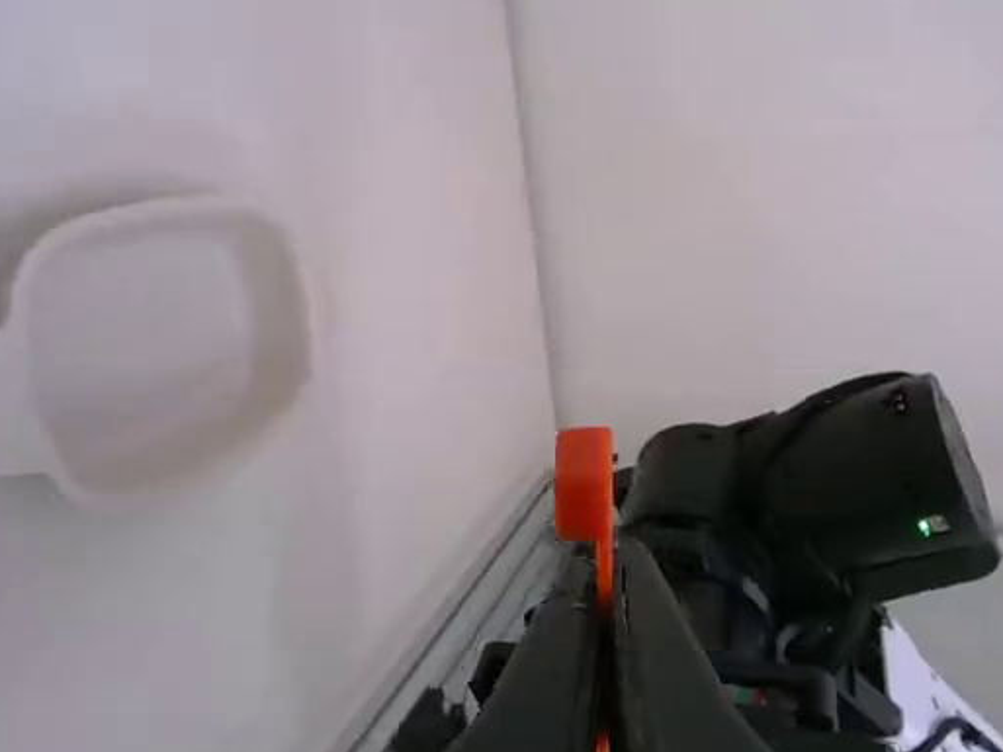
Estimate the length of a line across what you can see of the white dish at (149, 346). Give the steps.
True size ≈ 14.3 cm
Opposite edges: (103, 211), (165, 489)
Apparent size = √((165 - 103)² + (489 - 211)²) = 285 px
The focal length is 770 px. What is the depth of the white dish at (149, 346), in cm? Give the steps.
Distance = focal length × true size / apparent size = 770 × 14.3 / 285 = 38.6 cm
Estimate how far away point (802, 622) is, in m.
0.267
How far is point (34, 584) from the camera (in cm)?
35.5
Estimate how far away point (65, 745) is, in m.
0.367
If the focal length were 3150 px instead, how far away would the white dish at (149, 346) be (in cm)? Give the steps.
Distance = focal length × true size / apparent size = 3150 × 14.3 / 285 = 158.1 cm
